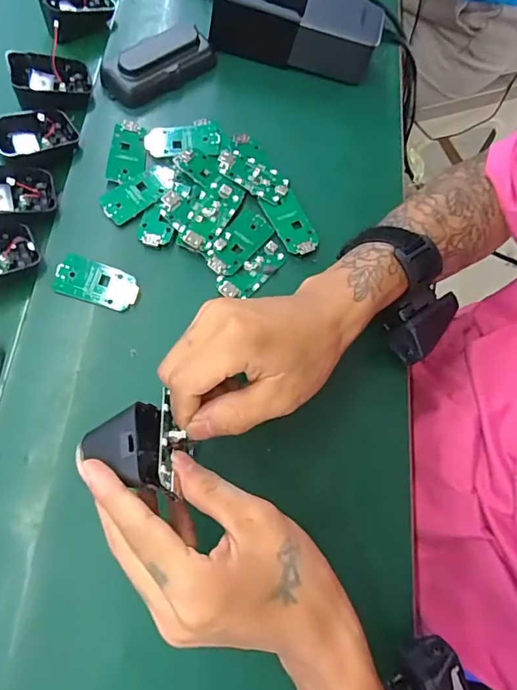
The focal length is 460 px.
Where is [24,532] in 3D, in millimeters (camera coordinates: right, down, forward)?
(-152, 118, 298)

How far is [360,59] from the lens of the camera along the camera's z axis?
16.70 inches

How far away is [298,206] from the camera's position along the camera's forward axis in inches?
15.54

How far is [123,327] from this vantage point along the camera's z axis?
34.7 centimetres

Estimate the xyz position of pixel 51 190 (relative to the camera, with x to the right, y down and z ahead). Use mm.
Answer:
(-174, -130, 362)

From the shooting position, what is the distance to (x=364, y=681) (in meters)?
0.25

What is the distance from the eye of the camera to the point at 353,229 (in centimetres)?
39.5

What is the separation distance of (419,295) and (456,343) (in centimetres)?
15.9

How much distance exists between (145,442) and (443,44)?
70.0 centimetres

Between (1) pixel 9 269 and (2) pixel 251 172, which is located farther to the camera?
(2) pixel 251 172

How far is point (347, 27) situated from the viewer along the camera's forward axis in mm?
400

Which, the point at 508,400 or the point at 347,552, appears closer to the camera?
the point at 347,552

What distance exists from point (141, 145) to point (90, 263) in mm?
123

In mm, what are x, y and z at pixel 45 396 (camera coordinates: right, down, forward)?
(-153, 35, 323)

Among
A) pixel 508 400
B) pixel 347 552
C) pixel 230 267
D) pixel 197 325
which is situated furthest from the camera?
pixel 508 400

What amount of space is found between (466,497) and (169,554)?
27.4 centimetres

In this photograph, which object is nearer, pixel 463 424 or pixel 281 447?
pixel 281 447

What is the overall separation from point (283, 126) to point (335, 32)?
92mm

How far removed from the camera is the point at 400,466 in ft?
1.21

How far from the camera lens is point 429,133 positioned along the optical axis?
82.3cm

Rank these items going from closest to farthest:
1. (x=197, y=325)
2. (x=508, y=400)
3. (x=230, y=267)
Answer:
1. (x=197, y=325)
2. (x=230, y=267)
3. (x=508, y=400)

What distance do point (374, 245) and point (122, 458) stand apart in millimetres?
220

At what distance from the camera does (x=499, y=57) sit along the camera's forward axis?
26.86 inches
